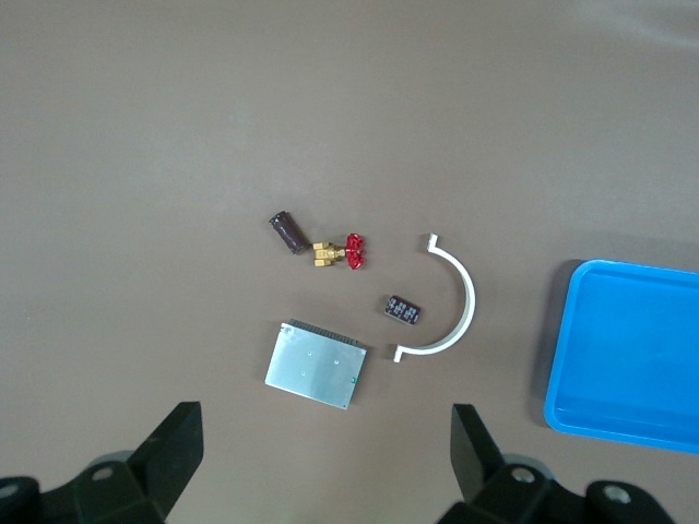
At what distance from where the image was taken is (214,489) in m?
0.69

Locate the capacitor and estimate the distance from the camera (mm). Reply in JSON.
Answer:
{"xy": [288, 231], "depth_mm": 619}

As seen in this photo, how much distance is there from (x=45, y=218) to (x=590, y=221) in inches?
32.75

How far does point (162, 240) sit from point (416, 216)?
39.2 cm

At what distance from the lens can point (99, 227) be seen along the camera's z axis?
655mm

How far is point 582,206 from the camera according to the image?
2.024ft

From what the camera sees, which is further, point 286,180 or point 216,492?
point 216,492

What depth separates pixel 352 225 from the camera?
2.087 ft

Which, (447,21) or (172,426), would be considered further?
(447,21)

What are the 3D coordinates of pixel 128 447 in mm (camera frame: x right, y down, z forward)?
(-371, 298, 692)

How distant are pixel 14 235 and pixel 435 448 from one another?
745 millimetres

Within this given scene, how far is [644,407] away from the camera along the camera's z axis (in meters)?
0.64

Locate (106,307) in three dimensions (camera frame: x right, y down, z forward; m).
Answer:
(-0.392, 0.065, 0.668)

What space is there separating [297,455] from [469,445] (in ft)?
2.04

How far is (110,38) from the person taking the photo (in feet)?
2.04

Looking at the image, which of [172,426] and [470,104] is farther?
[470,104]

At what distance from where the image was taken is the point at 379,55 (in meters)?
0.61

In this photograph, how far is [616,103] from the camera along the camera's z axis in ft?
1.97
